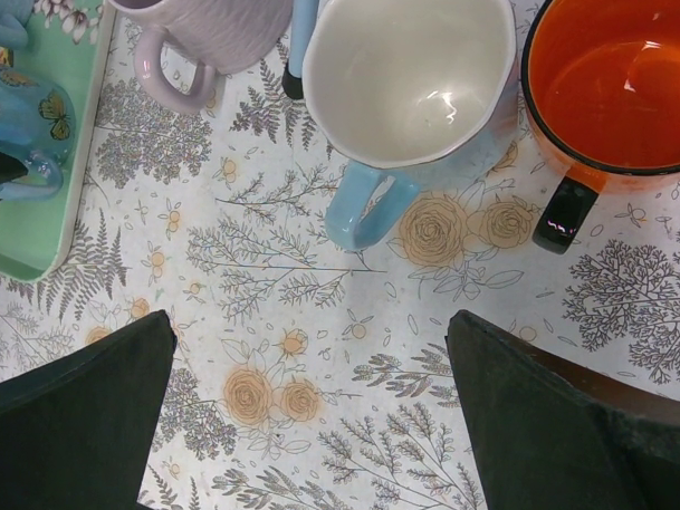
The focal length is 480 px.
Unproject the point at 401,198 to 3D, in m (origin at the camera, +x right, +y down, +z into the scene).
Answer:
(0.031, -0.030, 0.254)

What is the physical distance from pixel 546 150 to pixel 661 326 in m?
0.113

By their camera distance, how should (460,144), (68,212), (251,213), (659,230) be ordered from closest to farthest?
(460,144), (659,230), (251,213), (68,212)

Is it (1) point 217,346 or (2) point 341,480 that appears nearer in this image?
(2) point 341,480

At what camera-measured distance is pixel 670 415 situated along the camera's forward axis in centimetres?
7.0

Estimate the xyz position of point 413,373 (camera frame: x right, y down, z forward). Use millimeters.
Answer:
(44, 71, 293)

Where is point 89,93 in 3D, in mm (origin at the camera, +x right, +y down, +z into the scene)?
(-209, -135, 389)

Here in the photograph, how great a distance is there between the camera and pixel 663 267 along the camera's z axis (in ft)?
0.811

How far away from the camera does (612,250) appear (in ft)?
0.839

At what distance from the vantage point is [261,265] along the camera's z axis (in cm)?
33.5

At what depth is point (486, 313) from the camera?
0.913 feet

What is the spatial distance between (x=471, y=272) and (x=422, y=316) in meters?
0.039

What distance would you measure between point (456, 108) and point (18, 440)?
26.8cm

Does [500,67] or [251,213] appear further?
[251,213]

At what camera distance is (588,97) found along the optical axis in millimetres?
256

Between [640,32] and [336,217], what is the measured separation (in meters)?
0.173

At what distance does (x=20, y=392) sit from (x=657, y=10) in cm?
27.0

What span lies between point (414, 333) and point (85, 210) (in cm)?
29.8

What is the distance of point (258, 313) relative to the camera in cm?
33.5

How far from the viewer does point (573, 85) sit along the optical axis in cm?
25.7

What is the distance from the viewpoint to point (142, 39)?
28.0cm

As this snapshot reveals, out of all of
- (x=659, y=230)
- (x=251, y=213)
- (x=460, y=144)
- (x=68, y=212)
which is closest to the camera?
(x=460, y=144)
